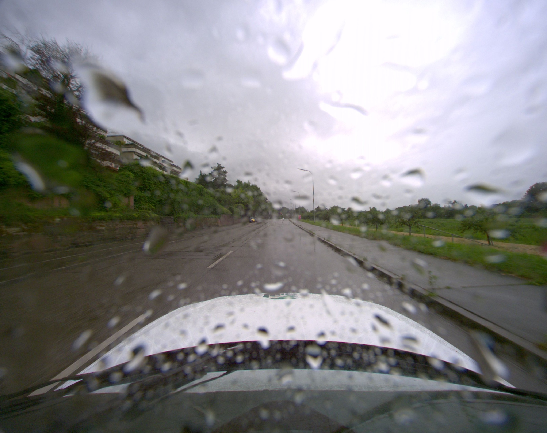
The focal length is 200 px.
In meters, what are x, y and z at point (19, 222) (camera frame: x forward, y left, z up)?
(7.55, 9.53, -0.25)

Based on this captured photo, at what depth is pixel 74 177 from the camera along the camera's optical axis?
10.4m

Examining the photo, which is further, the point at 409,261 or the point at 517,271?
the point at 409,261

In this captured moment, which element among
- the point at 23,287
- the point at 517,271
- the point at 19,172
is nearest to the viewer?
the point at 517,271

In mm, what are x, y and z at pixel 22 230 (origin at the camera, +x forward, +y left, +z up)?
(7610, 9480, -575)

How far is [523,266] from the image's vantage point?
440 centimetres

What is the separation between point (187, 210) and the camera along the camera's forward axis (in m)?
23.0

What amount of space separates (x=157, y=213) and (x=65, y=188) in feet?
31.1

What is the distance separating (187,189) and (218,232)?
739 cm

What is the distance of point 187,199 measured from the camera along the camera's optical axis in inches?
910

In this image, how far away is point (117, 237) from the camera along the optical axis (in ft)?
39.1

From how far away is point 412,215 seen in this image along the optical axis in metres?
28.9

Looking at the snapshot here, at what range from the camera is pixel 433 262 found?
18.5 ft

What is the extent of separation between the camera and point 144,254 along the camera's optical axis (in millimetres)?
8647

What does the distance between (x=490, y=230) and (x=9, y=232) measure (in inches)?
1157

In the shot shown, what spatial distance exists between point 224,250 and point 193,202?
16890 mm

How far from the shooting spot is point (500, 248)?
6033 mm

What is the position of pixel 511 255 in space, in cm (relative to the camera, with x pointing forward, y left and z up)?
(484, -554, -95)

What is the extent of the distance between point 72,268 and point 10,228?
3.48 meters

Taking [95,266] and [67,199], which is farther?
[67,199]

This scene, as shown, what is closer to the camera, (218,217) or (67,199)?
(67,199)

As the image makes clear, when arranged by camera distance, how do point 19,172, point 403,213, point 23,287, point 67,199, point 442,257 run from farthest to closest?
point 403,213
point 67,199
point 19,172
point 442,257
point 23,287

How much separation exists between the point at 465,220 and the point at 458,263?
18253 millimetres
